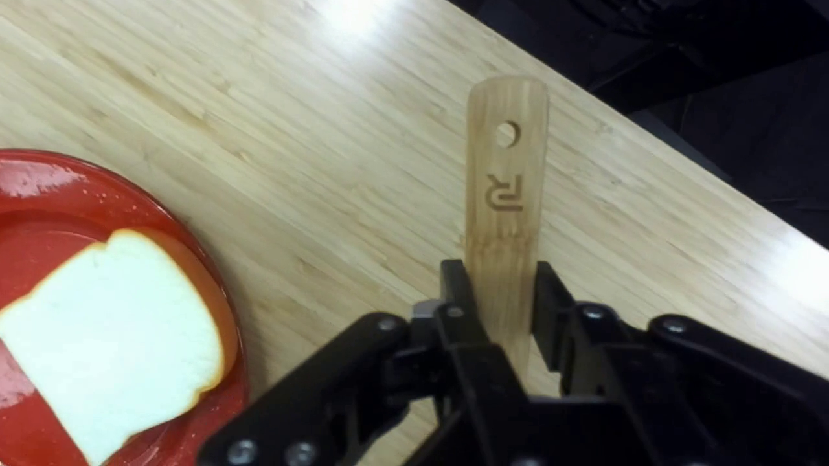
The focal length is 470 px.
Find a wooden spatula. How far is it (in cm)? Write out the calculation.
Position in the image: (508, 99)
Endpoints: (466, 226), (539, 228)
Size in pixels = sqrt((539 - 466)^2 + (228 - 226)^2) = 73 px
True size ≈ 2.3 cm
Distance = focal length * true size / size in pixels = 470 * 2.3 / 73 = 14.8 cm
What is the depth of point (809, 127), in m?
1.12
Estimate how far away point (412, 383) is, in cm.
12.0
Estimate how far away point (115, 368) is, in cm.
25.1
